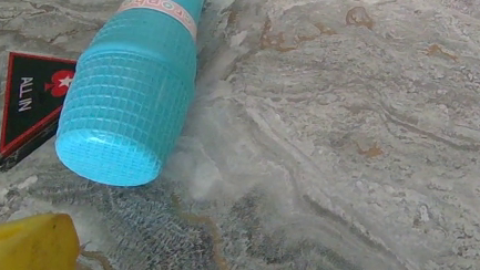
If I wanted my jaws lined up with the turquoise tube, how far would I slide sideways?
left 54 millimetres

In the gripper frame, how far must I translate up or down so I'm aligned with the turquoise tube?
up 15 millimetres

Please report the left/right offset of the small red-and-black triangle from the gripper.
left 115 millimetres

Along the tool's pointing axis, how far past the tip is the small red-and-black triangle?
98 millimetres

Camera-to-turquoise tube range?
169 millimetres

